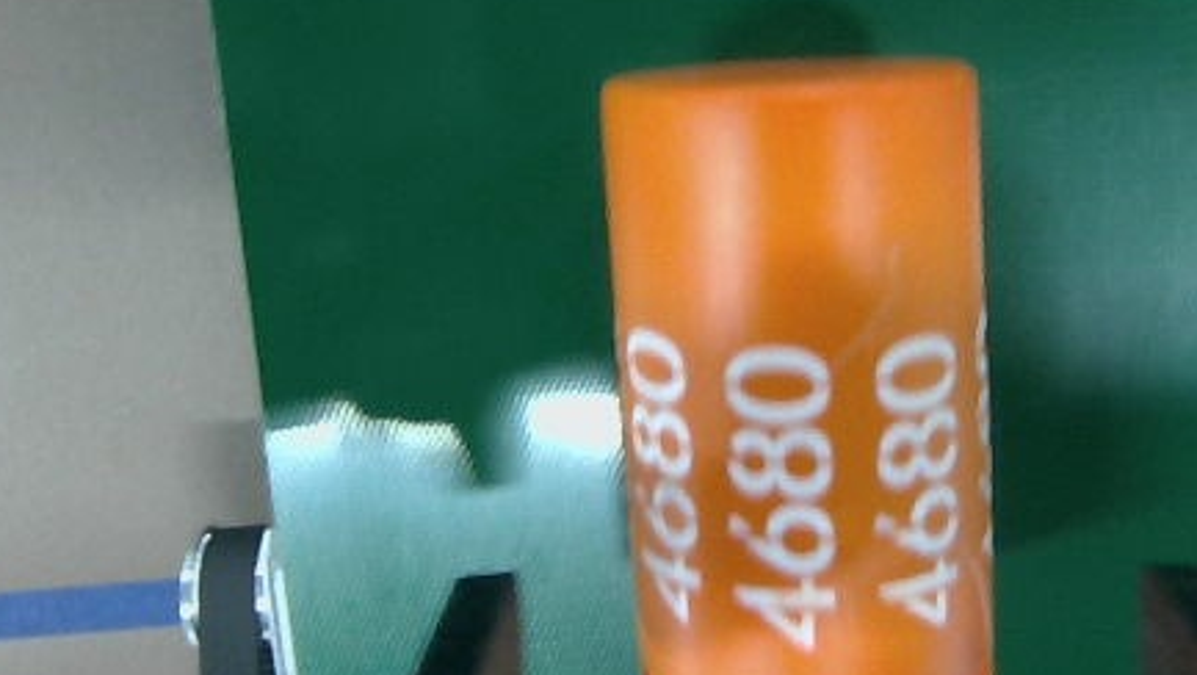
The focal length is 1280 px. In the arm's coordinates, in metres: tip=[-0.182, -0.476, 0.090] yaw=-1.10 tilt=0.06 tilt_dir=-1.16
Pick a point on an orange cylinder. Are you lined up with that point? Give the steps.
Orange cylinder: at (792, 200)
Spot straight below the gripper: (822, 622)
Offset right in the image ≈ -0.005 m
Offset up in the image ≈ 0.055 m
Image right, in the arm's axes = (cos(yaw), sin(yaw)) = (cos(-1.10), sin(-1.10)) = (0.454, -0.891)
Image up, in the arm's axes = (-sin(yaw), cos(yaw)) = (0.891, 0.454)
Move = offset right · image right + offset up · image up = -0.005 · (0.454, -0.891) + 0.055 · (0.891, 0.454) = (0.047, 0.029) m
New position = tip + move = (-0.182, -0.476) + (0.047, 0.029) = (-0.135, -0.447) m
Length of the move = √(0.047² + 0.029²) = 0.055 m
Lined up (within 0.02 m)? 0.055 ≥ 0.02, so no
